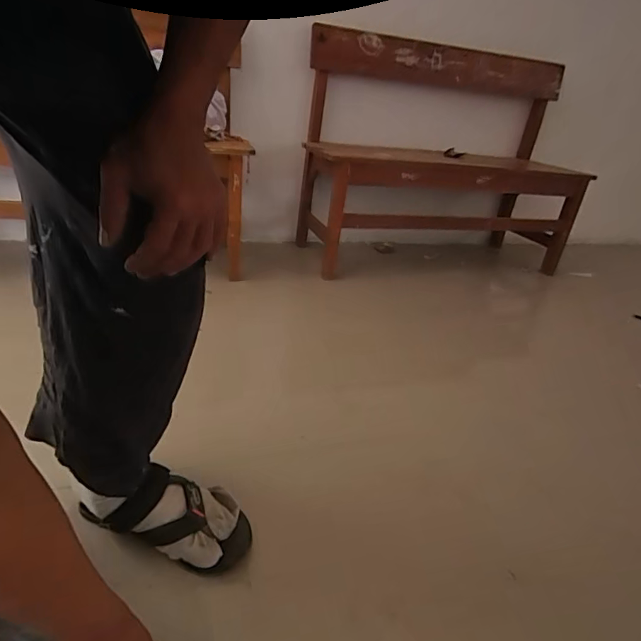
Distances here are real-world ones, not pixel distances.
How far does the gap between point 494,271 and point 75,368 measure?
5.894 feet

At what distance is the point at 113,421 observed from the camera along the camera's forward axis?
1.723ft

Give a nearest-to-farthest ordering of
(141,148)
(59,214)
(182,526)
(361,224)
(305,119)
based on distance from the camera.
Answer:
(141,148) → (59,214) → (182,526) → (361,224) → (305,119)

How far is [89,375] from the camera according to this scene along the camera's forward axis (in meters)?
0.503

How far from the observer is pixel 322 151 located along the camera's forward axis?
5.051ft

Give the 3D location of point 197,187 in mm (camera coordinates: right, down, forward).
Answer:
(-114, -124, 403)

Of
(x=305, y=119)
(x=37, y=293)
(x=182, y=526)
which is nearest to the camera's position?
(x=37, y=293)

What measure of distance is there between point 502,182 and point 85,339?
164.0 centimetres

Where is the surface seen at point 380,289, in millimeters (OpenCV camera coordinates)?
(261, -135, 1901)

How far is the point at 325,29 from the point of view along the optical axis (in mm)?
1488

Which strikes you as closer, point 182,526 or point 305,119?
point 182,526

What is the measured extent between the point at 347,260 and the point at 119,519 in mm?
1478

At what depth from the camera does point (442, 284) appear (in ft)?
6.218

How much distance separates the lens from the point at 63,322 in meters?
0.498

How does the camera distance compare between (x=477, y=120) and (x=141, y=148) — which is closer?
(x=141, y=148)

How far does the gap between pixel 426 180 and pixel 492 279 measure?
655 millimetres

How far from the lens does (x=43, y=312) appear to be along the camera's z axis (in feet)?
1.691

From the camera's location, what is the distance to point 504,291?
6.234 ft

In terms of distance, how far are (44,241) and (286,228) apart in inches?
55.15

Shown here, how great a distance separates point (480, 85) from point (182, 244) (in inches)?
69.40

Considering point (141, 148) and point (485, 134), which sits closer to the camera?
point (141, 148)

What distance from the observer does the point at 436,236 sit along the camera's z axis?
6.286 ft

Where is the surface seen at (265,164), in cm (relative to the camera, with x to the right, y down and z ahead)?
(-22.7, -64.7, 180.4)
